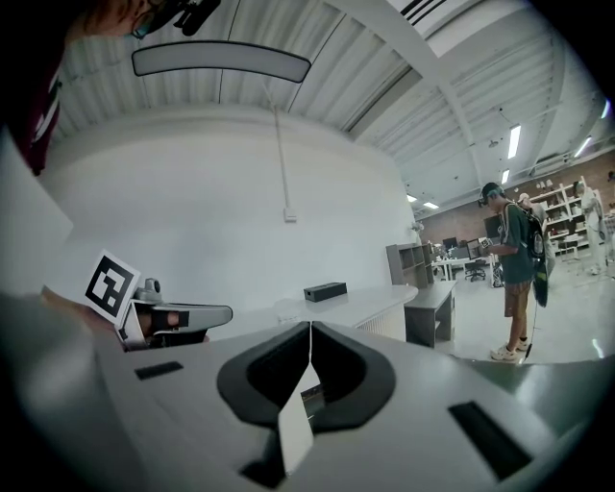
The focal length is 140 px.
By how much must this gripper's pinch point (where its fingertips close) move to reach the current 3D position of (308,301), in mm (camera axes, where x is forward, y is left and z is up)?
(746, 0, -266)

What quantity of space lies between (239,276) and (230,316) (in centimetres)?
67.7

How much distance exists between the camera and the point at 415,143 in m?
1.745

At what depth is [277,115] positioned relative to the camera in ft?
3.648

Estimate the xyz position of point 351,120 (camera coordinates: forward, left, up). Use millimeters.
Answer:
(1407, -506, 1584)

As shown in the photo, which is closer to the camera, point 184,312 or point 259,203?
point 184,312

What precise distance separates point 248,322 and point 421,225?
2.037m

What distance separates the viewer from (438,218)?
3703 millimetres

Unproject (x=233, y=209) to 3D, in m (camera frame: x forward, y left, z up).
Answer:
(0.820, 0.478, 0.248)

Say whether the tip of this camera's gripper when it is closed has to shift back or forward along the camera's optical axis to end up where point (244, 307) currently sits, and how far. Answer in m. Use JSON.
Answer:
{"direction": "forward", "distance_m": 0.645}

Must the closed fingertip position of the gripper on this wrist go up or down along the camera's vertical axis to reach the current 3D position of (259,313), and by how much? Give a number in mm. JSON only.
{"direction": "down", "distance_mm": 291}

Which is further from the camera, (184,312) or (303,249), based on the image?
(303,249)

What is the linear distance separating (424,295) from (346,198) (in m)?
1.320

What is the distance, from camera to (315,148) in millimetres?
1231

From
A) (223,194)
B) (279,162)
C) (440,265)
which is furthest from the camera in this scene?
(440,265)

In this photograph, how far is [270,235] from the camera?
89.8cm

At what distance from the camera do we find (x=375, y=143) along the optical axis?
1.814 m

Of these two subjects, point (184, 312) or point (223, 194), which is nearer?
point (184, 312)

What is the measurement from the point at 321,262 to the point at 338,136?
1505 millimetres

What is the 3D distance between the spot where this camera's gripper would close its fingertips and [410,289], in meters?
0.781

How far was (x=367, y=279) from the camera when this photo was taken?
1.204m

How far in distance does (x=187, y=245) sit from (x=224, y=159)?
632mm

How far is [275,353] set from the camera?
2.56 inches

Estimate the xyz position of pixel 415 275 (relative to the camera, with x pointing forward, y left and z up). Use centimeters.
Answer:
(157.1, -132.1, -33.0)

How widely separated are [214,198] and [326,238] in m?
0.810

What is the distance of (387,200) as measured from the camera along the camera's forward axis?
1.607m

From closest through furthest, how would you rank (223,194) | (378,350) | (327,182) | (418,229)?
(378,350)
(223,194)
(327,182)
(418,229)
